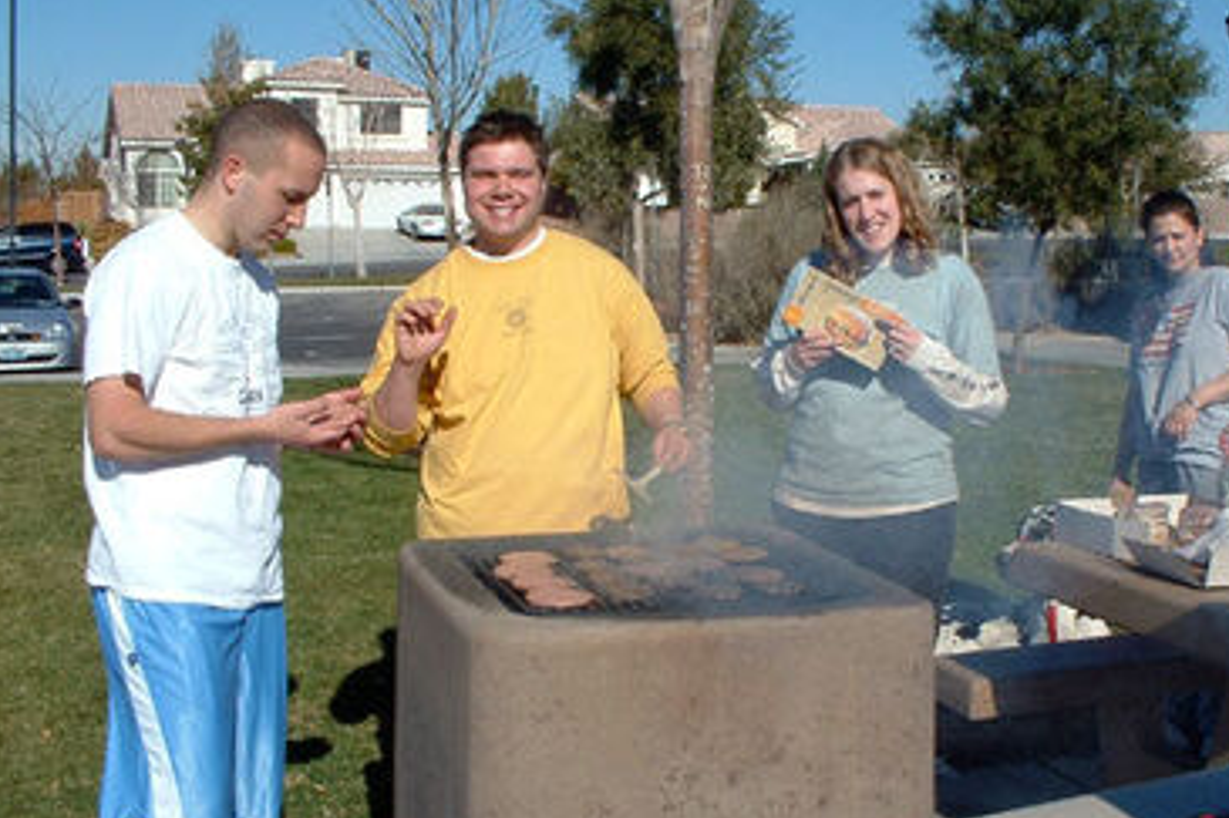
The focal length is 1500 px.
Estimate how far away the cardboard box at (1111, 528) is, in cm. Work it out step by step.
Edge pixels: (1052, 523), (1180, 519)
Actual span: about 29.4 cm
Span in the image = sqrt((1180 - 1052)^2 + (523 - 519)^2) = 128 px
Depth = focal length * actual span / span in the image = 1500 * 29.4 / 128 = 344.5 cm
